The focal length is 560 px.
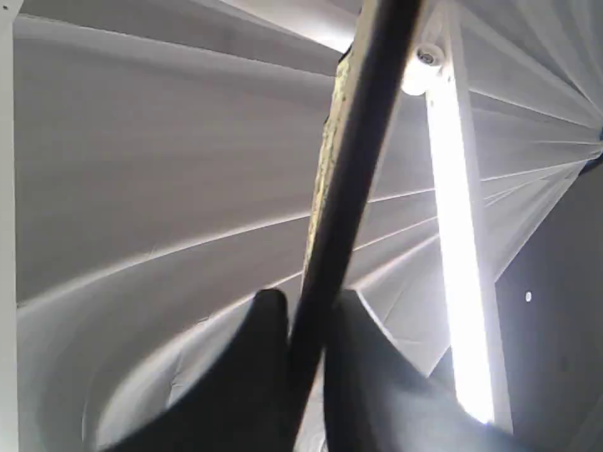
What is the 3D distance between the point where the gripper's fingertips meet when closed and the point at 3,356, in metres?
0.576

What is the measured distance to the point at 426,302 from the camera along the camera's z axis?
64.01 inches

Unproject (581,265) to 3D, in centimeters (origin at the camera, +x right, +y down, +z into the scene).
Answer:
(162.3, 22.5, 333.6)

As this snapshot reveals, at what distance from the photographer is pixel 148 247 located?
1472 millimetres

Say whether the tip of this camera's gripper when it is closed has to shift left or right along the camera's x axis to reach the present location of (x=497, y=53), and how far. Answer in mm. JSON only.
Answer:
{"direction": "right", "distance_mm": 433}

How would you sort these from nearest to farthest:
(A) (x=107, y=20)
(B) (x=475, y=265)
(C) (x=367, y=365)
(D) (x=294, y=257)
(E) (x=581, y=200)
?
(C) (x=367, y=365) < (B) (x=475, y=265) < (A) (x=107, y=20) < (D) (x=294, y=257) < (E) (x=581, y=200)

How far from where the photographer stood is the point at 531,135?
1.381 m

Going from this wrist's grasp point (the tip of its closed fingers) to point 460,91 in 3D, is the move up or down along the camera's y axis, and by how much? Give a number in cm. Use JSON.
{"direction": "up", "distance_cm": 10.2}

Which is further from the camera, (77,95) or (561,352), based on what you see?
(561,352)

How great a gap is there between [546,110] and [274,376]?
56.63 inches

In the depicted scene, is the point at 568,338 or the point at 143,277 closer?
the point at 143,277

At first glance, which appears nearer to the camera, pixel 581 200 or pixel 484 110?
pixel 484 110

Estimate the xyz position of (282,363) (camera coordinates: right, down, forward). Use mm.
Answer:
(-3, 20, 86)

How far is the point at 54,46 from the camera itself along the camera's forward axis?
114.6 centimetres

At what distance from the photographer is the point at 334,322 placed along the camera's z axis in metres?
0.101

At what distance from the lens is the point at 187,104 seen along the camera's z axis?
1.266 metres

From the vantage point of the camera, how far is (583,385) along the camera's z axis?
3468 millimetres

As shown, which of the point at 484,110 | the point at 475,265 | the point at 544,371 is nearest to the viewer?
the point at 475,265

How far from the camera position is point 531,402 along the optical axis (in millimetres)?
3829

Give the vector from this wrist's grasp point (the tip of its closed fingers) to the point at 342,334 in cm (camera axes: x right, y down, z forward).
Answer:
(0.6, -0.4, -2.7)

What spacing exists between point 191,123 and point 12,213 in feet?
2.610

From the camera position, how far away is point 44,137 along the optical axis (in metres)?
1.273

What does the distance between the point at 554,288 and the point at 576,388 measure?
0.605 m

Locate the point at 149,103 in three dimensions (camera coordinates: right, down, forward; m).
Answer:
(-0.340, -0.275, 1.254)

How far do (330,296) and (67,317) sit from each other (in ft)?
5.266

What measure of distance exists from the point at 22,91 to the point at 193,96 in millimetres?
358

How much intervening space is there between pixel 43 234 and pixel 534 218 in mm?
1289
